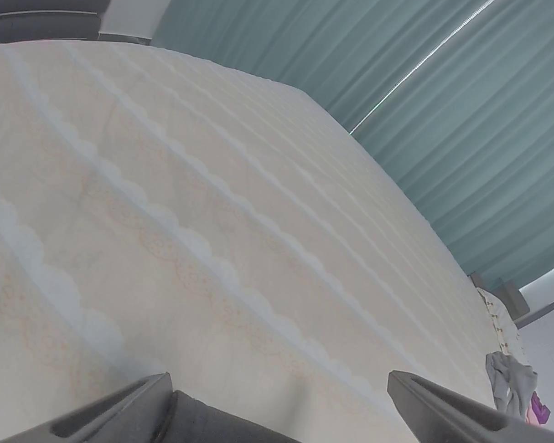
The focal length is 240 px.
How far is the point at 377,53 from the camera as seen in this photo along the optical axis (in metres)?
1.192

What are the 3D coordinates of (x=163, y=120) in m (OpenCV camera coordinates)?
(-0.119, -0.111, 0.234)

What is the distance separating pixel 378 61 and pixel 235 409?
1.639 meters

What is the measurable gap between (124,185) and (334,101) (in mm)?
1502

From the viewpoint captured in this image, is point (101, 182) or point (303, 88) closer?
point (101, 182)

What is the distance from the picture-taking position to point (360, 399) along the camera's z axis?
150 millimetres

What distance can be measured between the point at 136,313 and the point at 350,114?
1.546 m

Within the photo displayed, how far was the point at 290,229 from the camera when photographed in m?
0.238

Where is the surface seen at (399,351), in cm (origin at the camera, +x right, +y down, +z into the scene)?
(14.1, 14.3, 22.3)

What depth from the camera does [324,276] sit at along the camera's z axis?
22.2cm

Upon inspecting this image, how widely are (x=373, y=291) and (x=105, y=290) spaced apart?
268 millimetres

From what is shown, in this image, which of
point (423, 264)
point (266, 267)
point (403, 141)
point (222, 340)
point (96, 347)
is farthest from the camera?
point (403, 141)

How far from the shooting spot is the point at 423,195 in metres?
1.371

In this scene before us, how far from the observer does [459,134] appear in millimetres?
1158

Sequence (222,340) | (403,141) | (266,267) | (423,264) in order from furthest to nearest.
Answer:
1. (403,141)
2. (423,264)
3. (266,267)
4. (222,340)

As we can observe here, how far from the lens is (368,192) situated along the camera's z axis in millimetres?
561

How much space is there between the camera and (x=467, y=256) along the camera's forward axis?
1401 mm

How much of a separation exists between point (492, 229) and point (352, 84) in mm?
1313

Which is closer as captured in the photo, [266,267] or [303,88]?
[266,267]

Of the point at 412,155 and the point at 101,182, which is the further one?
the point at 412,155

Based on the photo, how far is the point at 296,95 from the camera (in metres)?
0.882

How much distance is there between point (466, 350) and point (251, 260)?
544mm

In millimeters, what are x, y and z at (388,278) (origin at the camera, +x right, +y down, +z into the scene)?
(163, 79, 316)
